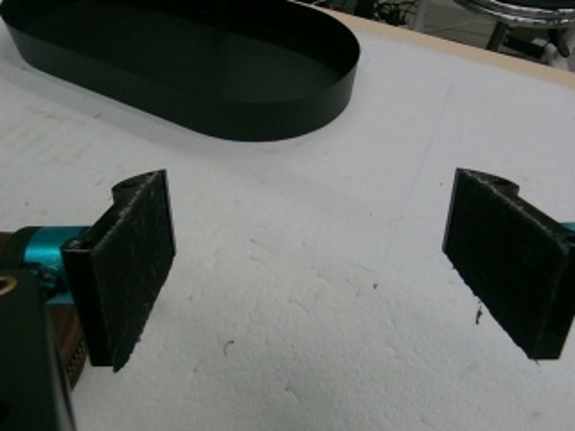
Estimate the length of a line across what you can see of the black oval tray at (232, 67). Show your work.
Real size ≈ 23.8 cm
Opposite edges: (40, 70), (354, 70)
Apparent size = 354 - 40 = 314 px
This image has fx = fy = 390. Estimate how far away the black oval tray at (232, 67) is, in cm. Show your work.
Distance = focal length * real size / apparent size = 390 * 23.8 / 314 = 29.6 cm
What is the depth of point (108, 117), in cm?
26.4
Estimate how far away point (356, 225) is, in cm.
21.2
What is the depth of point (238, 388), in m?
0.154
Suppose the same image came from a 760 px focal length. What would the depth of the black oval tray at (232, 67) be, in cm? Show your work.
Distance = focal length * real size / apparent size = 760 * 23.8 / 314 = 57.6 cm
